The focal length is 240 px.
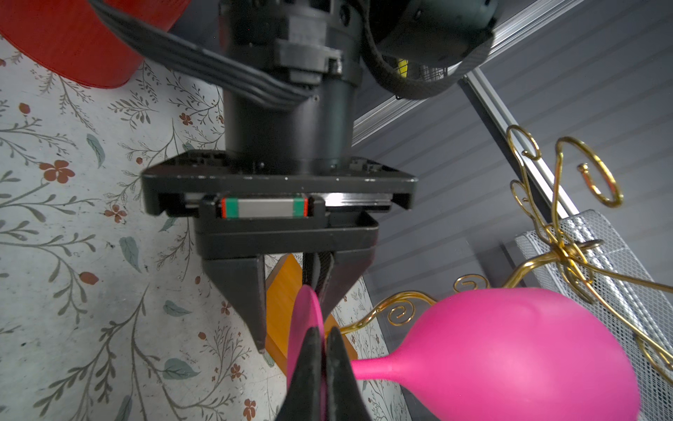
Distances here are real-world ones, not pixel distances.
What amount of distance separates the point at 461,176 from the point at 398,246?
0.772ft

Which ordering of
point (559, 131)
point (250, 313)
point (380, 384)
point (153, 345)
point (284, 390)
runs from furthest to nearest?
point (559, 131)
point (380, 384)
point (284, 390)
point (153, 345)
point (250, 313)

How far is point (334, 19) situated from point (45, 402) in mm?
238

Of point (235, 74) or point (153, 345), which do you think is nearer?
point (235, 74)

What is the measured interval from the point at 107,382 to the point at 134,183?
15.3 centimetres

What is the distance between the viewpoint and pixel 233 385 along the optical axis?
229 millimetres

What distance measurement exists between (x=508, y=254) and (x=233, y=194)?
649 millimetres

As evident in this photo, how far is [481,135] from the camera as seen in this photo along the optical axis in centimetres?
60.2

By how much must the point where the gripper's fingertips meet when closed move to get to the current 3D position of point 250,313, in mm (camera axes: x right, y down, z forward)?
(-34, -7, 9)

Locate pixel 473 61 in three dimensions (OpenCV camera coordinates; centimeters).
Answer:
(7.5, -6.9, 11.9)

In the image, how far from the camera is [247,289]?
0.312 ft

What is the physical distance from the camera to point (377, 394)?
455 mm

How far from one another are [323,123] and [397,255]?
620 mm

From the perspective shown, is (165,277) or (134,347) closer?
(134,347)

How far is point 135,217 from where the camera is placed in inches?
8.49

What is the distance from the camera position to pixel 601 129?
0.49 m

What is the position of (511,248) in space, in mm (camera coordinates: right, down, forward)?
(423, 89, 536)

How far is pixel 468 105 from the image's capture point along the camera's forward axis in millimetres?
625

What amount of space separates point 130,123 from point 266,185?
261 mm

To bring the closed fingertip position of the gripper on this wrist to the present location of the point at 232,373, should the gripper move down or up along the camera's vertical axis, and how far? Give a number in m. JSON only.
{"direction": "down", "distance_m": 0.103}

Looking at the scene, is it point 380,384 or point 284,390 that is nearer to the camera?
point 284,390

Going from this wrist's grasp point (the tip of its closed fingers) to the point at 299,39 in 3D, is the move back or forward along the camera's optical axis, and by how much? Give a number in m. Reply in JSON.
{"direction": "back", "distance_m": 0.023}

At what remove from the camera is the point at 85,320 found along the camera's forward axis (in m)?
0.16

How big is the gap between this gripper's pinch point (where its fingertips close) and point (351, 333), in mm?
415

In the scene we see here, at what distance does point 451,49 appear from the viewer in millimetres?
114

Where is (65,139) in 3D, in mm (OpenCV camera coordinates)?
(-215, -51, 194)

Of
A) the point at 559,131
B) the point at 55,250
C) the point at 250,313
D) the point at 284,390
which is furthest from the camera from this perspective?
the point at 559,131
